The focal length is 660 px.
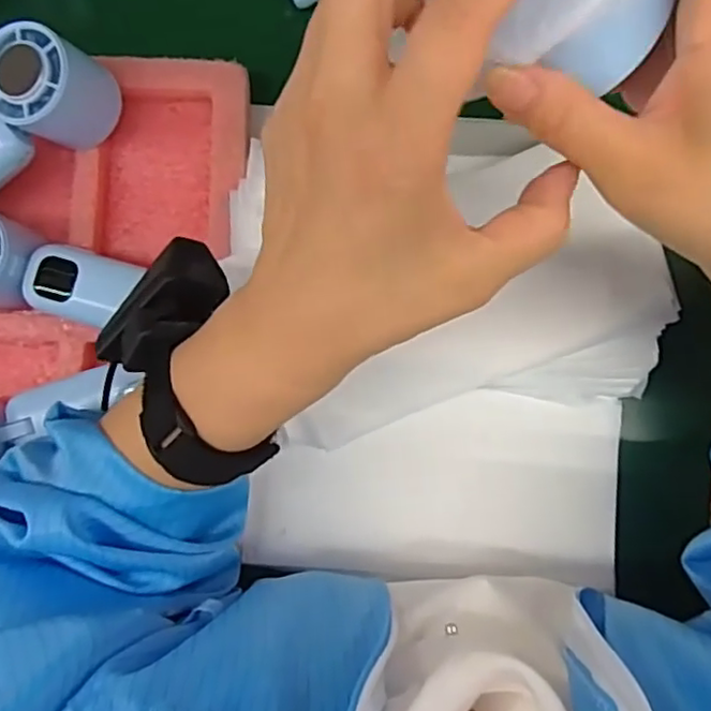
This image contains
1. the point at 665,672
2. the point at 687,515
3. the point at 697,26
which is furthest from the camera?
the point at 687,515

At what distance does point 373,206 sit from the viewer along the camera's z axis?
0.617ft

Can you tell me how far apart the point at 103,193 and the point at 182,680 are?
28.6cm

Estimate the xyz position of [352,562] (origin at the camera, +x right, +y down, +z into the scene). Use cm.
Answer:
(-0.2, 12.3, 39.7)

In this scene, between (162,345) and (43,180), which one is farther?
(43,180)

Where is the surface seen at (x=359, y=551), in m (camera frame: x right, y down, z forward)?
(0.002, 0.117, 0.398)

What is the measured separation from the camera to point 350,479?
0.402m

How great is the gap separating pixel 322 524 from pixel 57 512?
171 mm

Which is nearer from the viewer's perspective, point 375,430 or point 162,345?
point 162,345

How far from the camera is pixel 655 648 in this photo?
27.5 centimetres

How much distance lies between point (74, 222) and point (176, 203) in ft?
0.199

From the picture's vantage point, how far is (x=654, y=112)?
0.665 ft

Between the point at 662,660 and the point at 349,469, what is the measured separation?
19.0cm

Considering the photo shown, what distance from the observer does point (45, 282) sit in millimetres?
361

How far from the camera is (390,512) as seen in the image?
1.319 ft

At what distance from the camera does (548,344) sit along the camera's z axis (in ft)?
1.266

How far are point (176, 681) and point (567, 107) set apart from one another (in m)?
0.226

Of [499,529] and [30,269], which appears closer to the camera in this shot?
[30,269]

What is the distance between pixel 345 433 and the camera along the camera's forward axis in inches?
15.69

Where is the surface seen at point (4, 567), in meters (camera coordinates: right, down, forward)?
(-0.144, 0.086, 0.269)

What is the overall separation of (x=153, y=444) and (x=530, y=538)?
245 millimetres

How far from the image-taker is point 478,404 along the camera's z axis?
0.422 metres

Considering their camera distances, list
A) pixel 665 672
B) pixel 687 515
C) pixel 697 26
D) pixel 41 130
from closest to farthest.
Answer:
pixel 697 26, pixel 665 672, pixel 41 130, pixel 687 515
